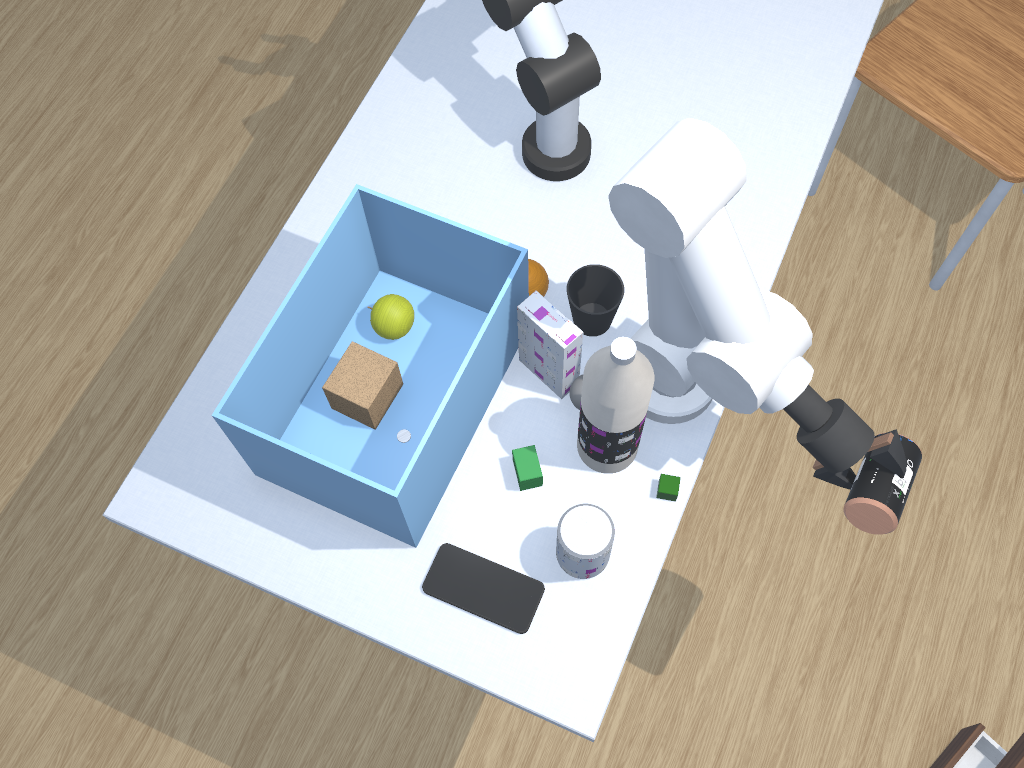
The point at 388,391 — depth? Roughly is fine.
approximately 1.5 meters
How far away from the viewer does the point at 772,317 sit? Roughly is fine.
approximately 1.2 meters
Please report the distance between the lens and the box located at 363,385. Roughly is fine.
approximately 1.5 meters
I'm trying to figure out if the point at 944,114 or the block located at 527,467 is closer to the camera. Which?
the block located at 527,467
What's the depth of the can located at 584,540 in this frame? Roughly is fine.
approximately 1.3 meters
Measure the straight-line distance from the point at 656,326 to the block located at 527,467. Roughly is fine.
approximately 0.3 meters
